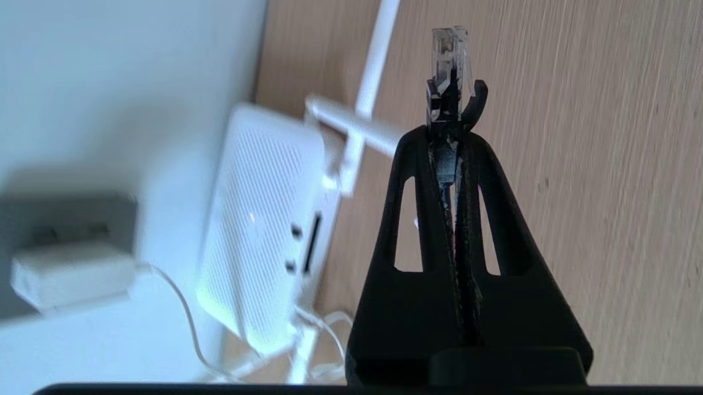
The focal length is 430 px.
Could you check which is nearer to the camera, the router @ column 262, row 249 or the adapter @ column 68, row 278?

The adapter.

